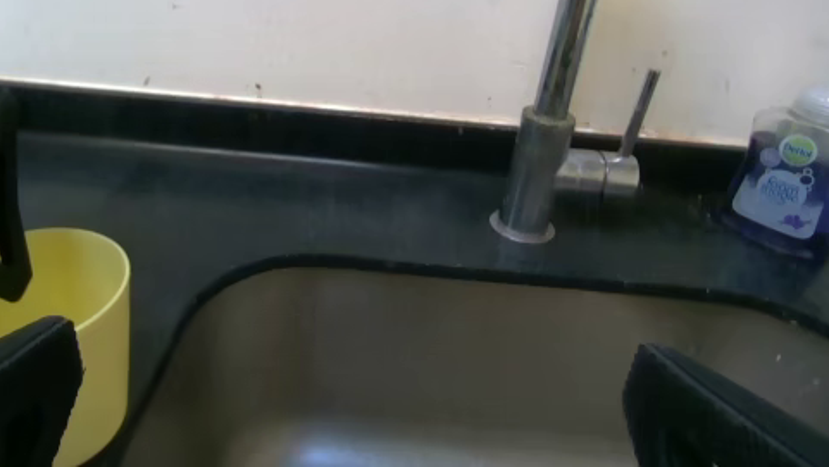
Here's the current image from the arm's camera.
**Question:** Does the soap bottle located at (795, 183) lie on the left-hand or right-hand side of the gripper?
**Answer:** Right.

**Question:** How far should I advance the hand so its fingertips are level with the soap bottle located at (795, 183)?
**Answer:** 264 mm.

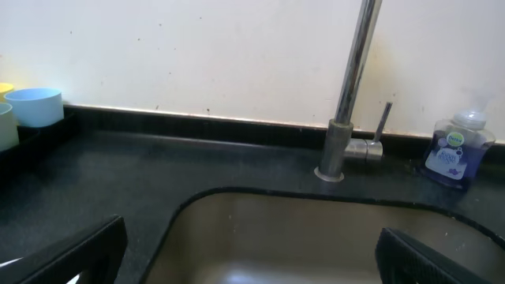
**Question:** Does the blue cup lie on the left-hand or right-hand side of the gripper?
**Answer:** Left.

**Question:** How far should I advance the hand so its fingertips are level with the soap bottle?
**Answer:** 266 mm.

